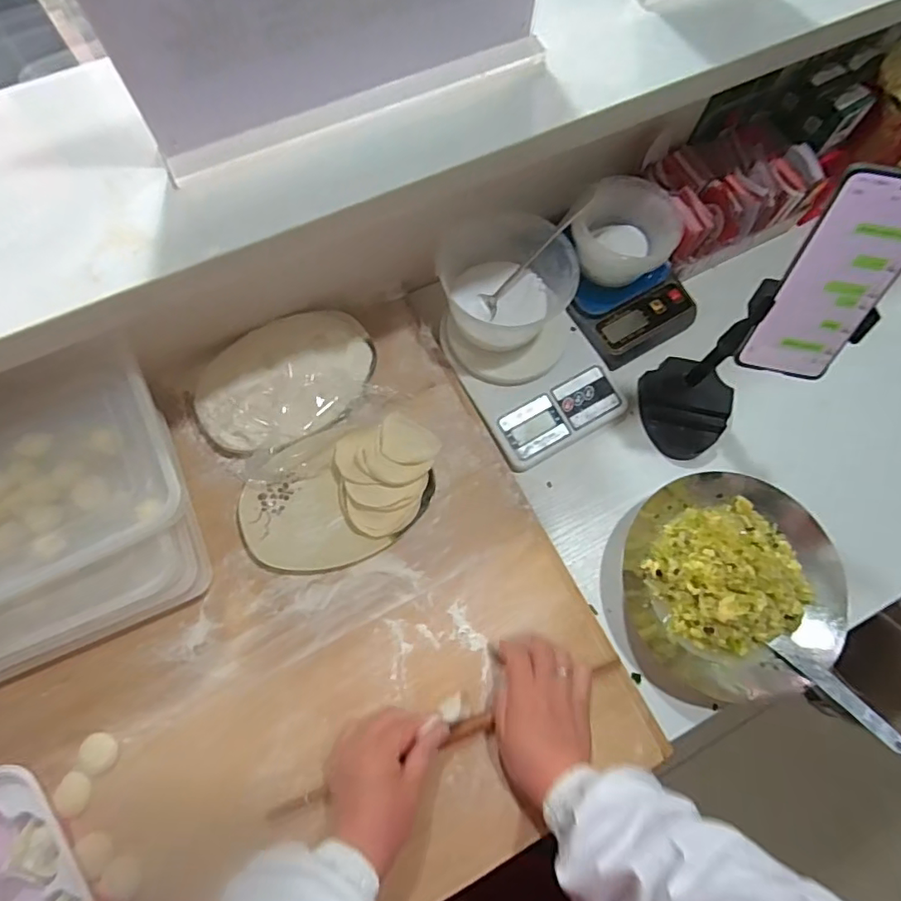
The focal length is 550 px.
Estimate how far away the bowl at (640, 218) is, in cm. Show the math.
Endpoints: (570, 231), (684, 231)
Actual size: about 13.5 cm
Apparent size = 684 - 570 = 114 px
Distance from the camera = focal length * actual size / apparent size = 550 * 13.5 / 114 = 65.1 cm
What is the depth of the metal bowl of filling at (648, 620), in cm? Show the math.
Endpoints: (734, 472), (734, 701)
Actual size: about 24.0 cm
Apparent size = 701 - 472 = 229 px
Distance from the camera = focal length * actual size / apparent size = 550 * 24.0 / 229 = 57.6 cm
